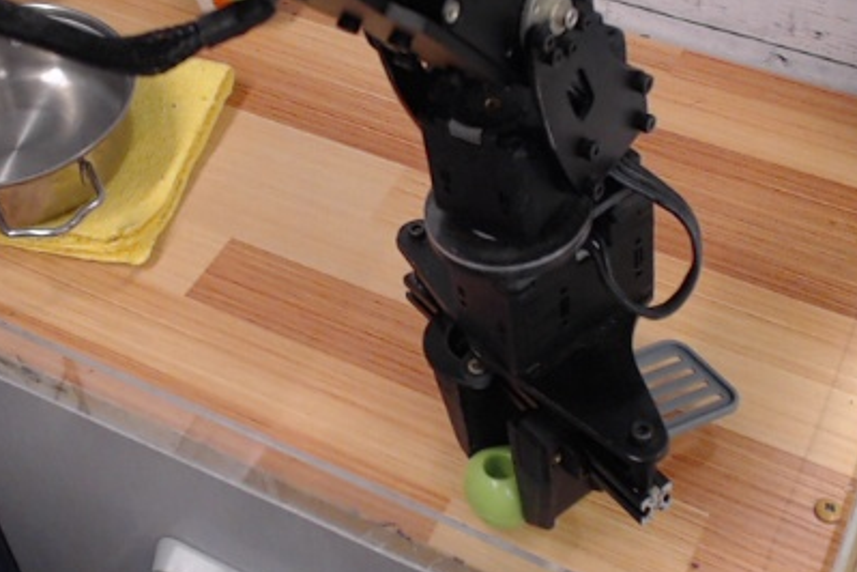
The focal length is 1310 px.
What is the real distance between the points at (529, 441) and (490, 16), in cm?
13.8
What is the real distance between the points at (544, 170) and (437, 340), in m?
0.09
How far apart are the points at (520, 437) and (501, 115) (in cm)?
9.9
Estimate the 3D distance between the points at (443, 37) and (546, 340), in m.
0.12
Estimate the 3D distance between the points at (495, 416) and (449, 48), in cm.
17.9
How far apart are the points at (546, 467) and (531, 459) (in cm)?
0.7
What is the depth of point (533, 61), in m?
0.25
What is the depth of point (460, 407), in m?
0.37
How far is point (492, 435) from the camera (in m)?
0.39
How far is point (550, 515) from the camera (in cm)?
35.6
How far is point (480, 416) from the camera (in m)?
0.38
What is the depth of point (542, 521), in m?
0.36
